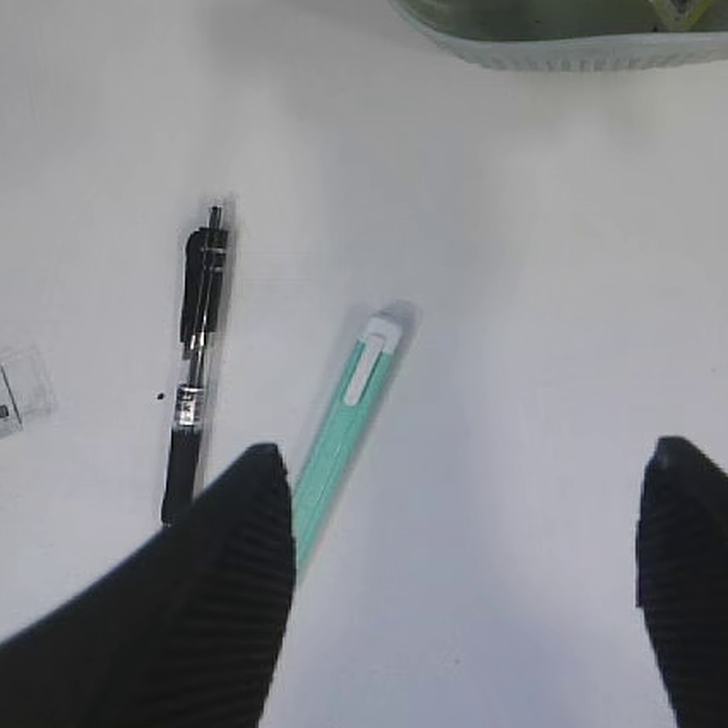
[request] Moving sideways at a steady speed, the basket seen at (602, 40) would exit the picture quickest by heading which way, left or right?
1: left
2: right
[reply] 2
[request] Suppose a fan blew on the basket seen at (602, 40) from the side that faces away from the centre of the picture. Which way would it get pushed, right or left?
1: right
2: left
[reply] 2
